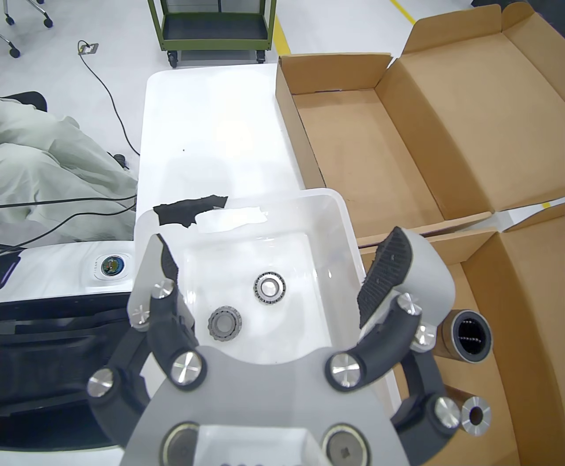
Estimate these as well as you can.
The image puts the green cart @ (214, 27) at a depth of 122.0 cm.
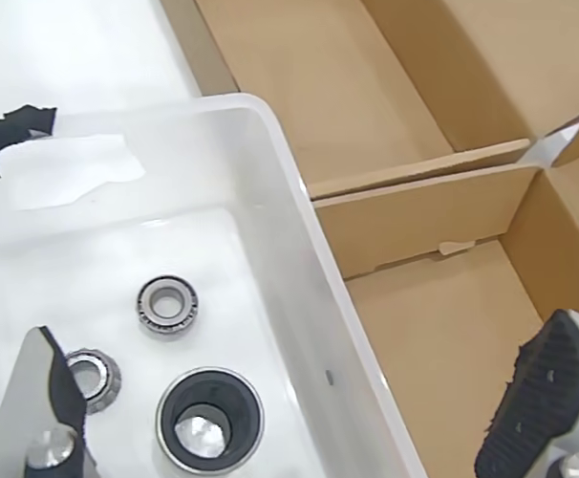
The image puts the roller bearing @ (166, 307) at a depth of 30.0 cm.
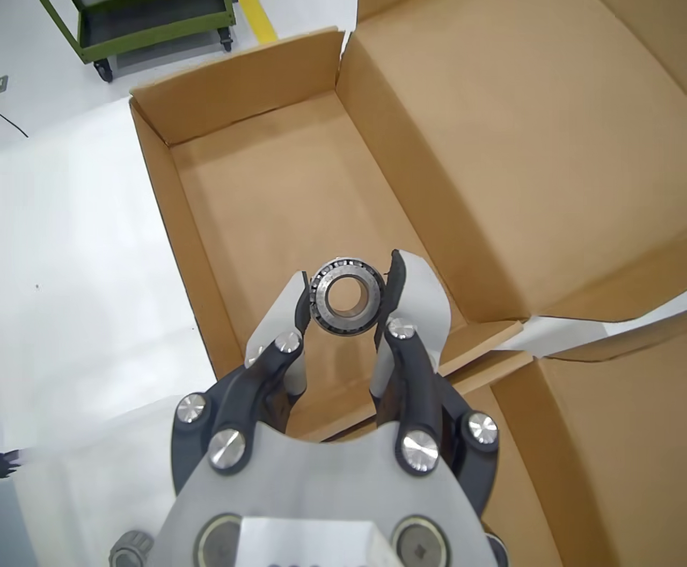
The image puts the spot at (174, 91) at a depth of 22.4 cm.
